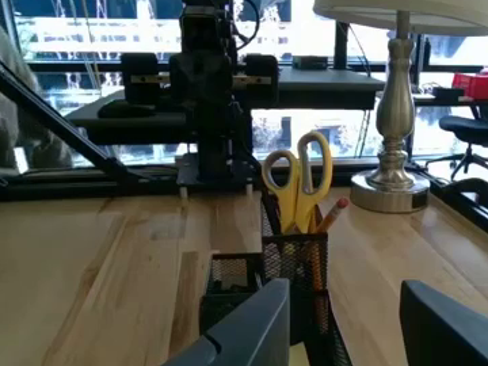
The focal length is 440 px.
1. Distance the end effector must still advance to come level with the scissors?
29.4 cm
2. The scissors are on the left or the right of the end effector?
left
